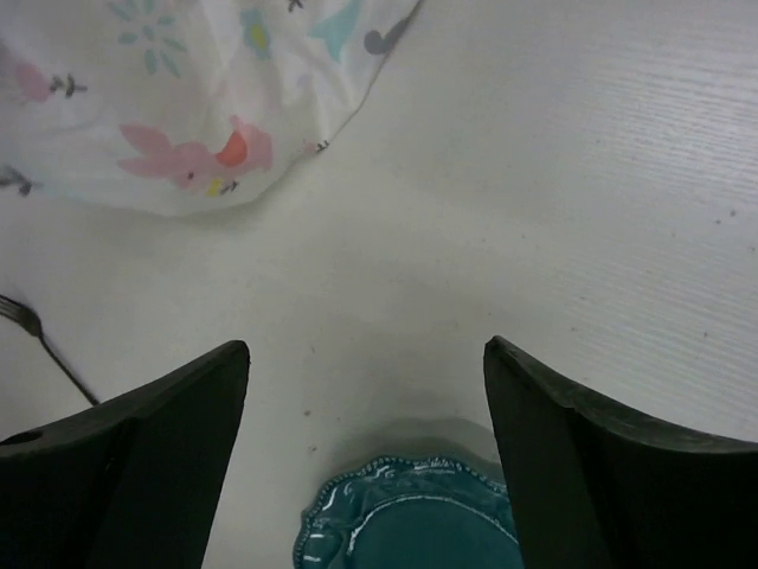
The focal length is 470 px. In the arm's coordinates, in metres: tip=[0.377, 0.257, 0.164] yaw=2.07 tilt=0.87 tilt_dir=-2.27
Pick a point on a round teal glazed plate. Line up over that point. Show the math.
Round teal glazed plate: at (398, 512)
Spot straight below the gripper: (464, 302)
Offset right in the image ≈ -0.041 m
Offset up in the image ≈ -0.135 m
Image right, in the arm's axes = (cos(yaw), sin(yaw)) = (cos(2.07), sin(2.07)) = (-0.479, 0.878)
Image up, in the arm's axes = (-sin(yaw), cos(yaw)) = (-0.878, -0.479)
Move = offset right · image right + offset up · image up = -0.041 · (-0.479, 0.878) + (-0.135) · (-0.878, -0.479) = (0.138, 0.029) m
Goal = tip + move = (0.377, 0.257) + (0.138, 0.029) = (0.515, 0.286) m
Distance to move = √(0.138² + 0.029²) = 0.141 m
Already lined up (within 0.02 m)? 0.141 ≥ 0.02, so no
